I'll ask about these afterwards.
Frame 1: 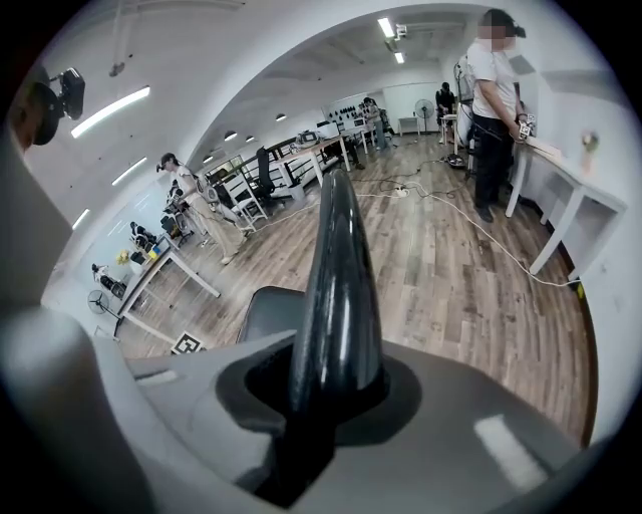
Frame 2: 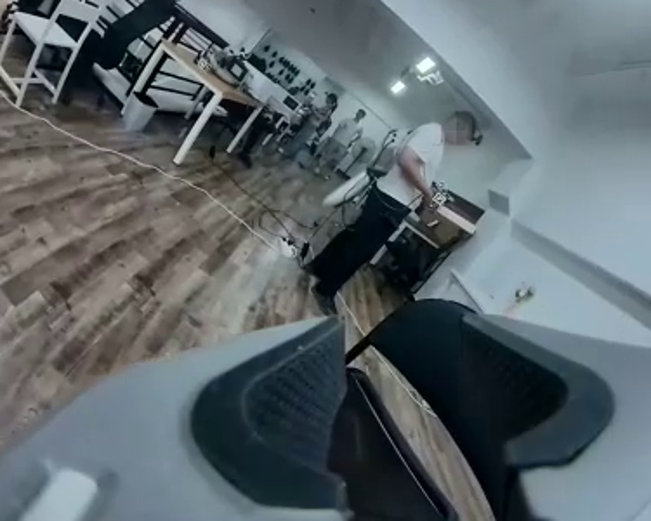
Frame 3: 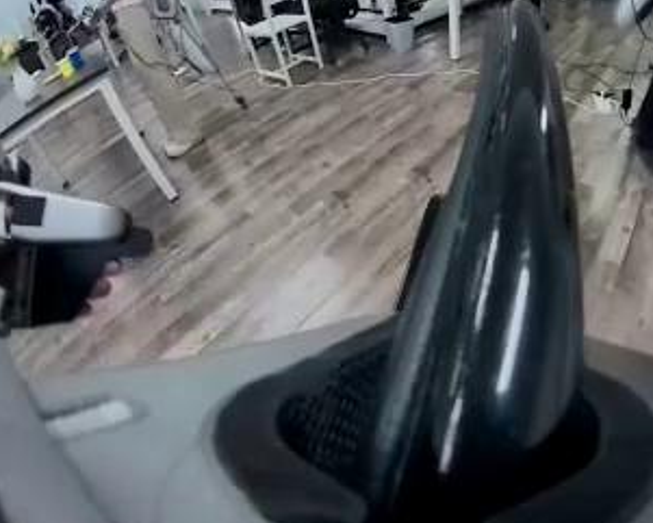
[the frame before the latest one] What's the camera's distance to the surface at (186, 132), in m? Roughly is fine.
2.8
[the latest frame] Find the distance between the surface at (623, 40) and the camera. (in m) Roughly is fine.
1.7
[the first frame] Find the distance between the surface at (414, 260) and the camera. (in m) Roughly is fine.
1.1
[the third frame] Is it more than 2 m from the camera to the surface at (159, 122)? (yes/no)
Yes.
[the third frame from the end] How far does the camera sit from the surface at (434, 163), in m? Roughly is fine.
2.2
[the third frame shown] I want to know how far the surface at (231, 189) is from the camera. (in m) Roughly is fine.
1.8
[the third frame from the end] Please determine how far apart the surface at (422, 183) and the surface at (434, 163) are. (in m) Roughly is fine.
1.1
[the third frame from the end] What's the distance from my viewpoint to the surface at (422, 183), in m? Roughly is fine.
1.8
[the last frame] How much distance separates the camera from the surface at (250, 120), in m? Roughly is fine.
2.2
